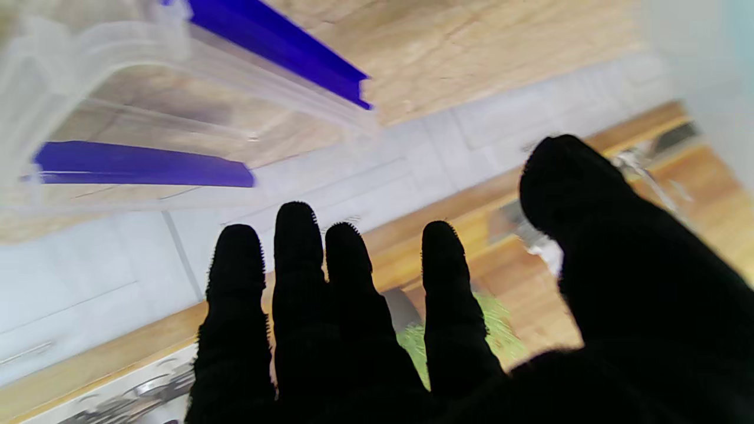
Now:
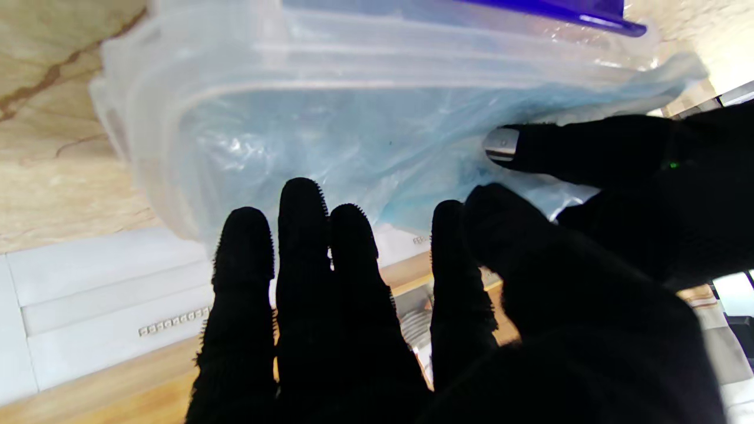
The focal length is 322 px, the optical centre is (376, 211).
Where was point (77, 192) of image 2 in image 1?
[255, 112]
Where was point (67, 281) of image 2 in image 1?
[245, 205]
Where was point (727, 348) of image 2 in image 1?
out of view
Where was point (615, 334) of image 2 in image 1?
on the gripper
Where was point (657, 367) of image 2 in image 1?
on the gripper
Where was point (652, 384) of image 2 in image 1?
on the gripper
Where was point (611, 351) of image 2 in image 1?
on the gripper
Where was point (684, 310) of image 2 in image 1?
on the gripper
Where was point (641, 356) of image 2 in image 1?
on the gripper
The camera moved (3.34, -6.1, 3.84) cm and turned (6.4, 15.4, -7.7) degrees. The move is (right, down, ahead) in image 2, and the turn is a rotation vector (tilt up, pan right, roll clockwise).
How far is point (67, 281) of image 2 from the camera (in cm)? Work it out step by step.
In image 1: (245, 205)
Lens distortion: small
Corrected for the turn = (245, 205) rotated by (-6.4, -15.4, 7.7) degrees = (128, 216)
Disparity in y = 216 - 281 = -65 px
Pixels from centre = 216 - 211 = 5 px
Depth = (focal length × move down - pixels from centre × move ahead) / disparity = (322 × (-6.1) - 5 × 3.84) / (-65) = (-1964.2 - 19.2) / (-65) = -1983.4 / (-65) = 30.5 cm
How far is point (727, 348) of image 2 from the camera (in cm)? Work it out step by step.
In image 1: out of view, so can't triangulate
Depth by eye ≈ 74.5 cm
